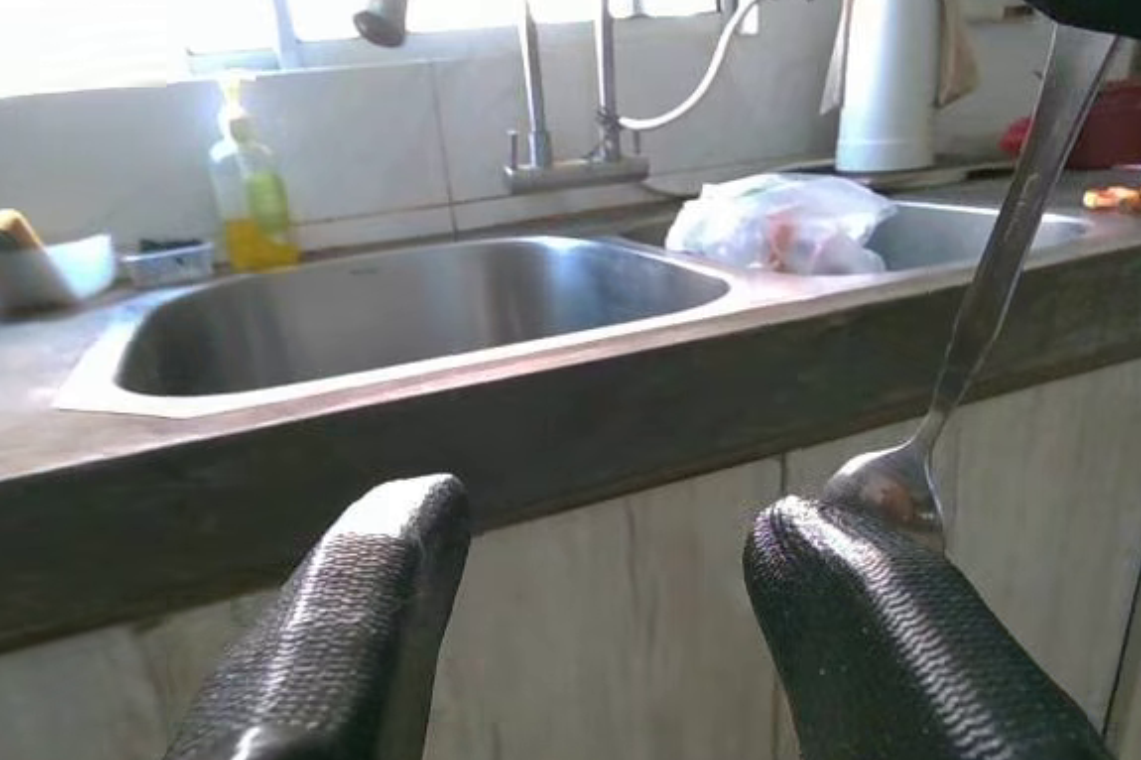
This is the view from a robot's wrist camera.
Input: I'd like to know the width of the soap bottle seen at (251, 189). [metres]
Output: 0.065m.
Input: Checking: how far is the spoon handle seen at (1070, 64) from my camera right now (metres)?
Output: 0.135m.
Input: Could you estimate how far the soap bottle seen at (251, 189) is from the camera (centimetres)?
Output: 79.9cm.
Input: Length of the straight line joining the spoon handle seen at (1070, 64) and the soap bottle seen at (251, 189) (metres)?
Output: 0.788m.
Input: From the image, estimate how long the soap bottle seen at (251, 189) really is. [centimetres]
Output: 18.1cm.
